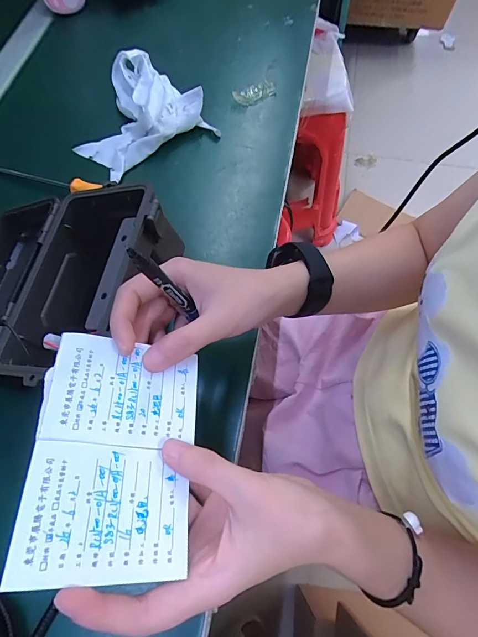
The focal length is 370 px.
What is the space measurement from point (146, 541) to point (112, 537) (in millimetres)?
18

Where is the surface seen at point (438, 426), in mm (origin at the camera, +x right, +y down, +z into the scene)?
(126, 68, 236)

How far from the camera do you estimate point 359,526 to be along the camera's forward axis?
9.27 inches

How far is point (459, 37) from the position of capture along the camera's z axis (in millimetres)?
1464

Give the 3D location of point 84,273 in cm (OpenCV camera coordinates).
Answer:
(-14.9, -4.3, 36.0)

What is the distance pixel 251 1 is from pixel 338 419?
608mm

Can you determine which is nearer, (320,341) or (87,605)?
(87,605)

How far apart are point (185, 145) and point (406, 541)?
458mm

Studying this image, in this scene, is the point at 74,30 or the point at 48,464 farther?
the point at 74,30

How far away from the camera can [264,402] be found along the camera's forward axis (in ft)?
1.641

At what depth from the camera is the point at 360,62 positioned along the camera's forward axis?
1.339m

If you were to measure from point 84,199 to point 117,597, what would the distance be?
30.5 cm

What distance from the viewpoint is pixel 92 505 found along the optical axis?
0.632 ft

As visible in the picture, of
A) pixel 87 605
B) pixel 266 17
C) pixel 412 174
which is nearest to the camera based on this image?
pixel 87 605

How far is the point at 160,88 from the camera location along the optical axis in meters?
0.466

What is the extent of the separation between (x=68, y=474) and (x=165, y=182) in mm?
341

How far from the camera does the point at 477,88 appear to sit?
4.914 feet

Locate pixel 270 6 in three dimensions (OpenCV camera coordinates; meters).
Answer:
(0.047, -0.459, 0.552)

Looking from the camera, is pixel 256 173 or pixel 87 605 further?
pixel 256 173

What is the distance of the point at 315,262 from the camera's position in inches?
12.16

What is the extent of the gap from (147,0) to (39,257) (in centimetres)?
49.1

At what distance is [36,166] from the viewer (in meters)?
0.451

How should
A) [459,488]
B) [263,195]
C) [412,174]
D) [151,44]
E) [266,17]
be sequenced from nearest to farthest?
1. [459,488]
2. [263,195]
3. [266,17]
4. [151,44]
5. [412,174]
